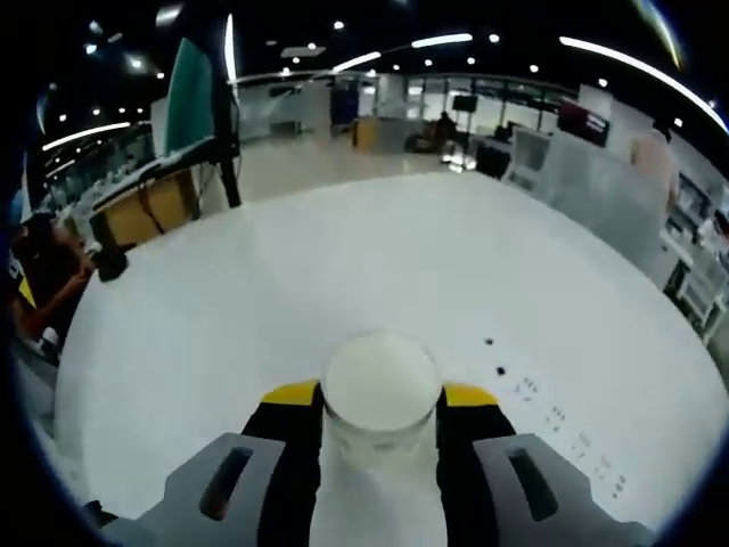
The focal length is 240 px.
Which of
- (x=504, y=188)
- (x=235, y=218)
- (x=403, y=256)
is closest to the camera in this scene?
(x=403, y=256)

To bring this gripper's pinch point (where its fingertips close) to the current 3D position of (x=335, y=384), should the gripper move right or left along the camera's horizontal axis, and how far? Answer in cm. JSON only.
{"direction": "left", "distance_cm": 2.7}

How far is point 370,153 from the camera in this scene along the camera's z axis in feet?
15.20

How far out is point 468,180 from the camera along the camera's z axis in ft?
2.18

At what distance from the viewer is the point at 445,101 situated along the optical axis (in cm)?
455.2

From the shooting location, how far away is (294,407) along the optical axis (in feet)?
0.27

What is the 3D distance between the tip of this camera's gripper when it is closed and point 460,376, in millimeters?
86

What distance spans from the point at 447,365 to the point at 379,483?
113mm

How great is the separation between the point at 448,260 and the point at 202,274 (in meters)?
0.34

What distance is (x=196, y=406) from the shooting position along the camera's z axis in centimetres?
13.8

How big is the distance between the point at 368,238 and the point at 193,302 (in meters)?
0.26

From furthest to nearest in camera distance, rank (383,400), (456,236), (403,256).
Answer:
(456,236)
(403,256)
(383,400)

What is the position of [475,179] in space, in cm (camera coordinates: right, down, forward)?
(31.9, -31.5, 68.6)

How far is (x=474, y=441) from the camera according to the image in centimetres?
6.3

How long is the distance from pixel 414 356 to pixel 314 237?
0.28 meters

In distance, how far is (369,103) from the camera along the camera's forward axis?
4.92 m

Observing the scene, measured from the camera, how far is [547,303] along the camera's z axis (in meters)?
0.26

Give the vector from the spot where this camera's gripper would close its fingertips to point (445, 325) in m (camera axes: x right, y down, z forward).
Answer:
(0.057, -0.009, 0.099)

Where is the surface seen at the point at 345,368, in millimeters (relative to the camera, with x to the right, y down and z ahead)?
(-13, 38, 95)

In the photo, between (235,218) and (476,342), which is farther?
(235,218)

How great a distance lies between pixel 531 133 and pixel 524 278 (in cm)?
158.5

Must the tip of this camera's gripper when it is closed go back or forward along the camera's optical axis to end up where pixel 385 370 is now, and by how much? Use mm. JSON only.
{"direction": "back", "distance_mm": 30}

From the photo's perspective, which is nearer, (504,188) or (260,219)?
(260,219)

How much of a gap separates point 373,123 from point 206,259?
5.01 m

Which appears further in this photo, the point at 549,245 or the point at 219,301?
the point at 549,245

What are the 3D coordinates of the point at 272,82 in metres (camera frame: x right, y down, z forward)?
(-2.545, -4.812, 4.104)

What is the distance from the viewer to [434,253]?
32.4 cm
